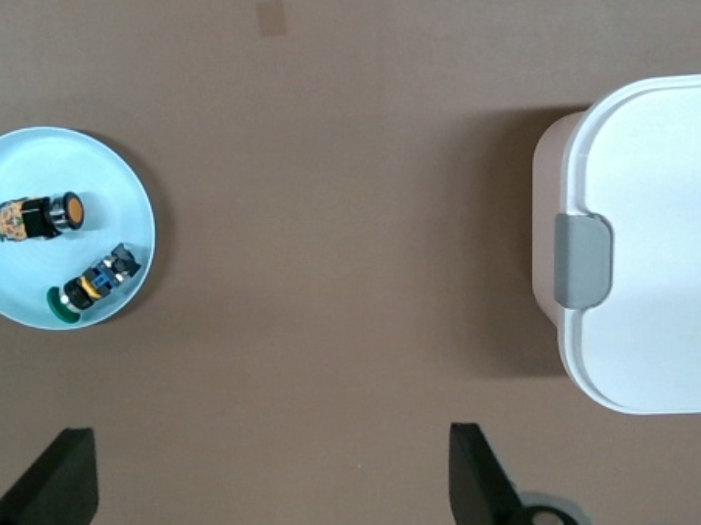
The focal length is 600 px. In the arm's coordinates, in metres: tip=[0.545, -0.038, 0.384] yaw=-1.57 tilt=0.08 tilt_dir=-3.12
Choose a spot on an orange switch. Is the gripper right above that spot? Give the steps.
Orange switch: pixel (41, 217)
Where the gripper would land: (302, 205)
Gap right in the picture ≈ -0.226 m
Gap up in the picture ≈ -0.001 m
Picture right, in the arm's axes = (cos(yaw), sin(yaw)) = (cos(-1.57), sin(-1.57)) = (0.001, -1.000)
Picture up, in the arm's axes = (-sin(yaw), cos(yaw)) = (1.000, 0.001)
Move = gap right × picture right + gap up × picture up = -0.226 × (0.001, -1.000) + (-0.001) × (1.000, 0.001) = (-0.001, 0.226) m
Goal = tip + move = (0.545, -0.038) + (-0.001, 0.226) = (0.544, 0.188) m
Length of the move = √((-0.001)² + 0.226²) = 0.226 m
Lined up (within 0.02 m)? 0.226 ≥ 0.02, so no
